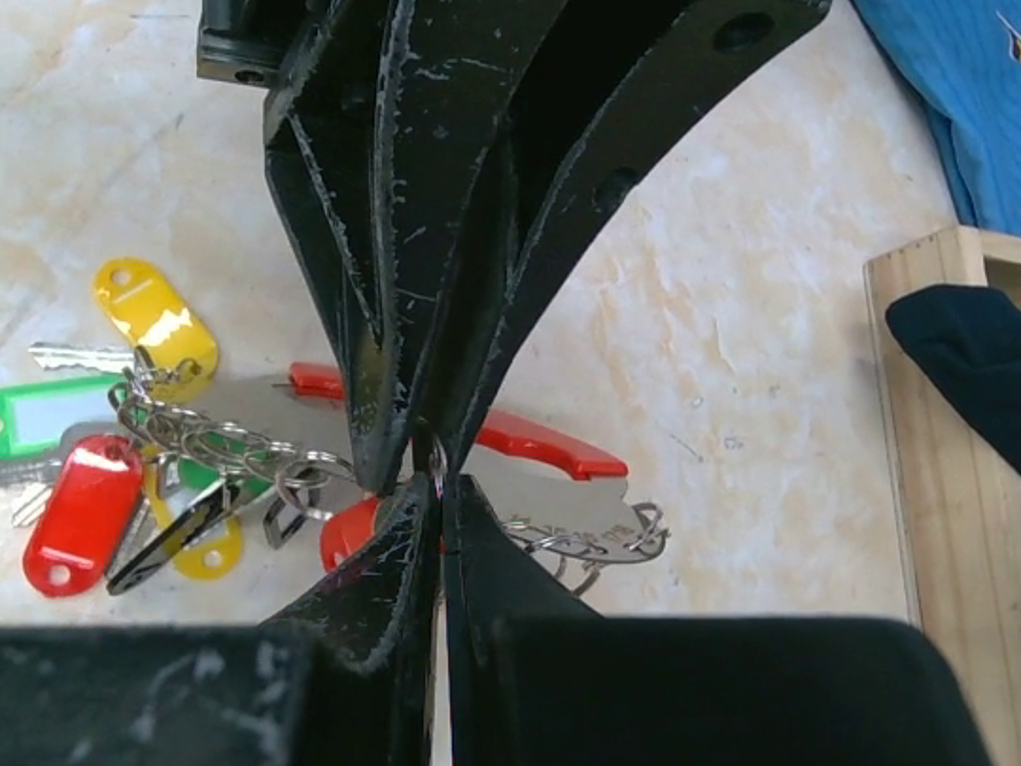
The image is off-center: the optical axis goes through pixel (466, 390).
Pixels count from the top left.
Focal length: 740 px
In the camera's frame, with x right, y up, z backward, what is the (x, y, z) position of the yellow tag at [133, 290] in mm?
(-108, 32, -240)
